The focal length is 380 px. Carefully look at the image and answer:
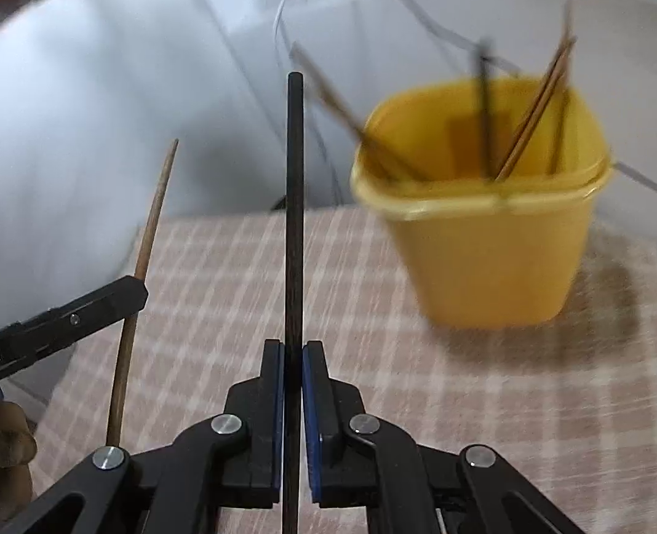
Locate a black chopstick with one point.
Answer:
[293, 193]

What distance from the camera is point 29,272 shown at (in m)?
0.412

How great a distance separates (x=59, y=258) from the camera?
44.3 centimetres

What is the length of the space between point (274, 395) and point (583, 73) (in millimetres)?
340

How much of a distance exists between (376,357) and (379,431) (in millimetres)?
206

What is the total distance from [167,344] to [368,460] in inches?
13.33

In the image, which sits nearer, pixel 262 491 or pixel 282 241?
pixel 262 491

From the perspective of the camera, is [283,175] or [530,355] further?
[283,175]

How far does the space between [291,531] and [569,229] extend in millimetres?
184

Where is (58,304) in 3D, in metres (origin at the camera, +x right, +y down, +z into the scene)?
(-0.398, 0.061, 0.458)

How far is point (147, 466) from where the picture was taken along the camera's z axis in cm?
6.5

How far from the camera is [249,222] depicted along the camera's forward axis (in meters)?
0.445

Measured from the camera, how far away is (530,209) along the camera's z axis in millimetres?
153

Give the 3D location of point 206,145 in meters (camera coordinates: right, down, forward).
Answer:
(-0.192, -0.194, 0.559)

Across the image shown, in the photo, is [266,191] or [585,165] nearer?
[585,165]

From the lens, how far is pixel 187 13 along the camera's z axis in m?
0.447

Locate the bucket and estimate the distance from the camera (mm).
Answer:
[485, 240], 183 mm

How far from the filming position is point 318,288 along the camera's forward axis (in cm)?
34.4

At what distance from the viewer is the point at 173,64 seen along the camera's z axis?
1.537 ft
